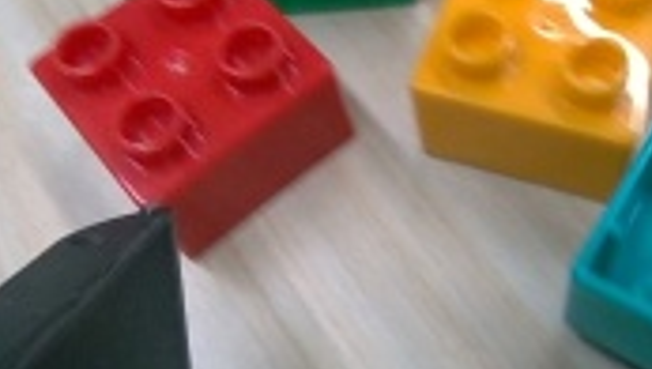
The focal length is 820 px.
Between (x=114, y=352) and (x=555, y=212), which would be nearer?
(x=114, y=352)

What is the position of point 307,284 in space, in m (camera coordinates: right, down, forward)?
(-0.002, 0.014, 0.120)

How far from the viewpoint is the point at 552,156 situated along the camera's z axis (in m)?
0.110

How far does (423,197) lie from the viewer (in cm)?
12.2

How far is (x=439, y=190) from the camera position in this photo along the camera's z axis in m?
0.122

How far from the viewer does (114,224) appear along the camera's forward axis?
0.283ft

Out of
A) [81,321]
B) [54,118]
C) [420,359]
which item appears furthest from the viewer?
[54,118]

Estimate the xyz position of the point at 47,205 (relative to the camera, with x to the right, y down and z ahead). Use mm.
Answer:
(-42, 3, 135)

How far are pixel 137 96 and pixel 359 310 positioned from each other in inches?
1.64

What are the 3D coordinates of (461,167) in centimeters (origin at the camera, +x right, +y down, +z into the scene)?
(2.1, -0.3, 12.3)

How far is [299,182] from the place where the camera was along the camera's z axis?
0.418ft

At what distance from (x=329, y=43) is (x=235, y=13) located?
0.072 feet

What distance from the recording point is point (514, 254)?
0.115 meters

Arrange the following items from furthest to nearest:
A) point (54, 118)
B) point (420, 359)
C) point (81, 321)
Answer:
point (54, 118), point (420, 359), point (81, 321)

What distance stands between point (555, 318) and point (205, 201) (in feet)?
0.167

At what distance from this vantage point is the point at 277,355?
11.6 cm

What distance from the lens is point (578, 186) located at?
0.375 feet

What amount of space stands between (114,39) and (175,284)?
0.046 metres

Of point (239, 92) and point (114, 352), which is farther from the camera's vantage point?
point (239, 92)

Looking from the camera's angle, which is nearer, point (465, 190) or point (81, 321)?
point (81, 321)

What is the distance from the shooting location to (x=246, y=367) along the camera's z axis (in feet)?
0.382

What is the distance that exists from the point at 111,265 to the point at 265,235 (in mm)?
49
